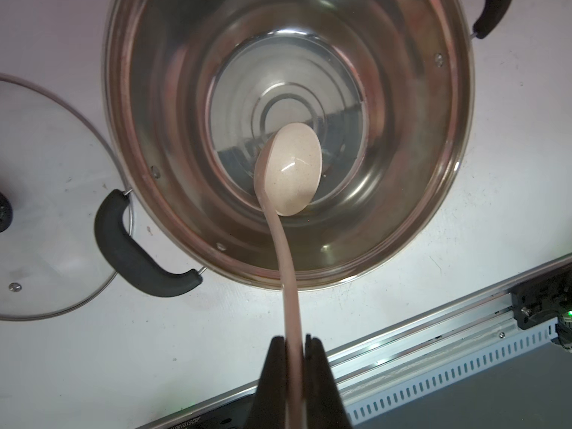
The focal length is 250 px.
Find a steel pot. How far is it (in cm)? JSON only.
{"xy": [223, 65], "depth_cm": 25.6}
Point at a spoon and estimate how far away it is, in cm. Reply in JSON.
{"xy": [288, 168], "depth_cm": 26.7}
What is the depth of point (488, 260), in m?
0.365
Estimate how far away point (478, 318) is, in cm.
38.0
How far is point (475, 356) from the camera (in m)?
0.393
